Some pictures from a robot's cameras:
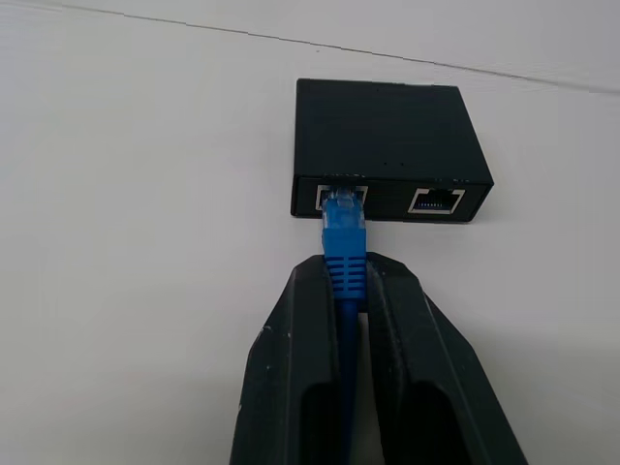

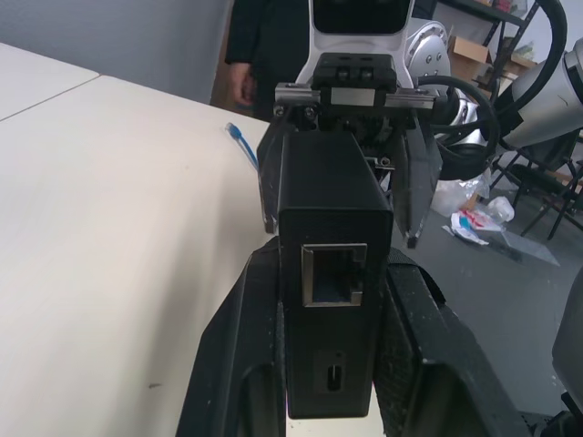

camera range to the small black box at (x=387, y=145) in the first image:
10.6 cm
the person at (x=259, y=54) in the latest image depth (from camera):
87.4 cm
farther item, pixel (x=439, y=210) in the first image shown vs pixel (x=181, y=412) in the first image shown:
Pixel (x=439, y=210) in the first image shown
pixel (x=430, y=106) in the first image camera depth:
11.7 cm
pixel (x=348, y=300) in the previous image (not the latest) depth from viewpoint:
8.8 cm
